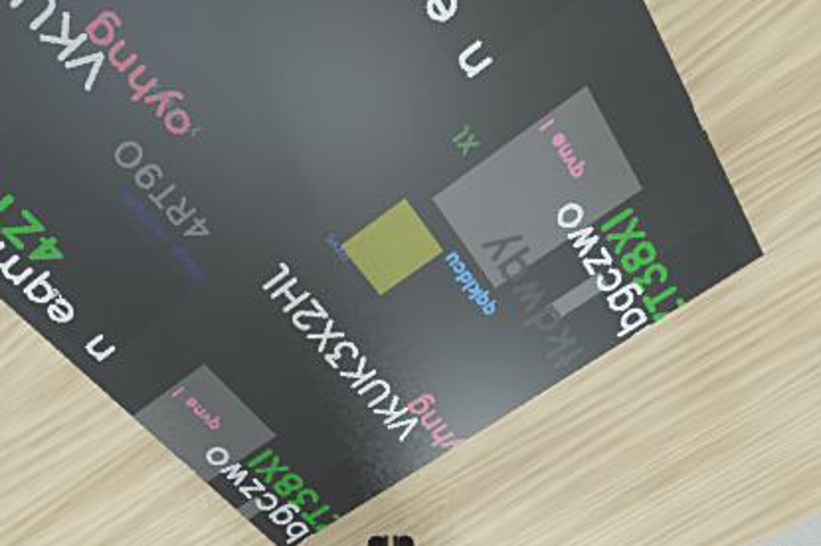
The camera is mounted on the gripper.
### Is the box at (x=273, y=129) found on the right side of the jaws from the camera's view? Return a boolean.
false

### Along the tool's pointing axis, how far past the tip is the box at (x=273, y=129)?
Approx. 68 mm.

